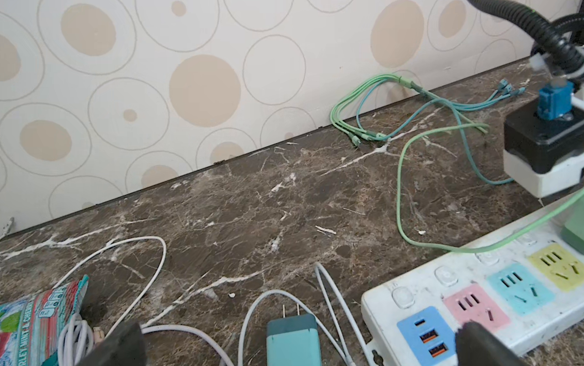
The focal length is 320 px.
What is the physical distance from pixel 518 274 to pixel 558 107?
5.62 inches

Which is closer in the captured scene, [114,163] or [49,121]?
[49,121]

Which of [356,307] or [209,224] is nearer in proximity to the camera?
[356,307]

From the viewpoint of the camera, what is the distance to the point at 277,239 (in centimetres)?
36.6

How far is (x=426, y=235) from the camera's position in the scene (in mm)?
334

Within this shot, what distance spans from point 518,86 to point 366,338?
0.487 meters

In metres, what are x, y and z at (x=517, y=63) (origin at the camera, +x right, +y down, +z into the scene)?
(0.429, -0.213, 0.572)

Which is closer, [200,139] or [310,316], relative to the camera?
[310,316]

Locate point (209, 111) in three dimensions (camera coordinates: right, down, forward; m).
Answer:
(-0.130, -0.106, 0.493)

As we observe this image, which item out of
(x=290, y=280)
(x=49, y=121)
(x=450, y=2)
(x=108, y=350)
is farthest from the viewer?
(x=450, y=2)

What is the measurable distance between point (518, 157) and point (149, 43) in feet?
1.420

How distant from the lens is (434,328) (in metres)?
0.238

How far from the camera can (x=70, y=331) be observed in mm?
297

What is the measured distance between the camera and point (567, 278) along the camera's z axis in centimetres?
24.6

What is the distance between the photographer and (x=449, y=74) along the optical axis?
0.597m

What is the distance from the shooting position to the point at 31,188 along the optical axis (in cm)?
46.9

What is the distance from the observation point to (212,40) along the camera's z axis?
44.0cm

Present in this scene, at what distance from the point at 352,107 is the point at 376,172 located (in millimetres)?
181

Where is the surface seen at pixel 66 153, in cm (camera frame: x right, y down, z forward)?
(-32.2, -4.1, 45.9)

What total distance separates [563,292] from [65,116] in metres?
0.574

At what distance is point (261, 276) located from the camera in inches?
13.16

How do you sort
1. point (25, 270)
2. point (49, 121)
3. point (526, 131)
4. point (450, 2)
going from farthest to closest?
point (450, 2), point (49, 121), point (25, 270), point (526, 131)

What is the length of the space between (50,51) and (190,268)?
30.6cm
